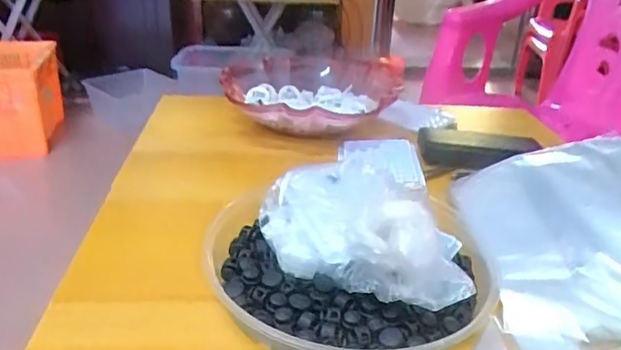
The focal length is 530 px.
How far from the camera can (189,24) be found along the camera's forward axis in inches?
85.12

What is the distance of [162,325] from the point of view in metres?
0.393

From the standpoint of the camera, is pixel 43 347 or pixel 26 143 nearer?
pixel 43 347

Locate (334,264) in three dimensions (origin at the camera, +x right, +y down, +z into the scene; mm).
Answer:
(18, 67, 393)

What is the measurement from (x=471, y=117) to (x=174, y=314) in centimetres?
58.8

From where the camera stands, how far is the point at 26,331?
170.7 centimetres

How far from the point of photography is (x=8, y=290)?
1.665 metres

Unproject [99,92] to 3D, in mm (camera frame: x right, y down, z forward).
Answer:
(-780, -304, 1956)

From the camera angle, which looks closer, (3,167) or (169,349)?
(169,349)

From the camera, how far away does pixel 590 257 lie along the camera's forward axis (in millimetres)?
448

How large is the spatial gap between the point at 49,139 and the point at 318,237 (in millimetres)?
1518

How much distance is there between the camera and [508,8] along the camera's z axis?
1.338 m

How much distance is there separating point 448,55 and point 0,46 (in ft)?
4.720

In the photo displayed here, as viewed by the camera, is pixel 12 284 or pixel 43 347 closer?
pixel 43 347

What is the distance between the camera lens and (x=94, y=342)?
0.377 meters

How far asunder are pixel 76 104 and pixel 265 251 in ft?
5.903

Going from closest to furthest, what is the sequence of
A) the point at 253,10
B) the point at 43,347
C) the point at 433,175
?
the point at 43,347 < the point at 433,175 < the point at 253,10

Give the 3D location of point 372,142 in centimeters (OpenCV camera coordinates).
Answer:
(8.1, -4.2, 68.3)

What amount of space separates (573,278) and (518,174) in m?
0.138

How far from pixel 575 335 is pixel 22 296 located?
1.722 m

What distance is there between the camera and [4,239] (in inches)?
64.22

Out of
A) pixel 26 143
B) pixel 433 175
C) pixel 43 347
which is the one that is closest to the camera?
pixel 43 347

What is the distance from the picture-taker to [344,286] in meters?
0.398
